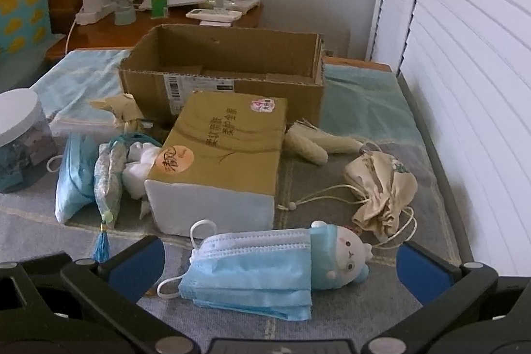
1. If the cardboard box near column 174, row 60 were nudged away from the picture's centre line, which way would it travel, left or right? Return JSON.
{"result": "left"}
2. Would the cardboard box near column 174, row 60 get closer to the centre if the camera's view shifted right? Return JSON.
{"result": "no"}
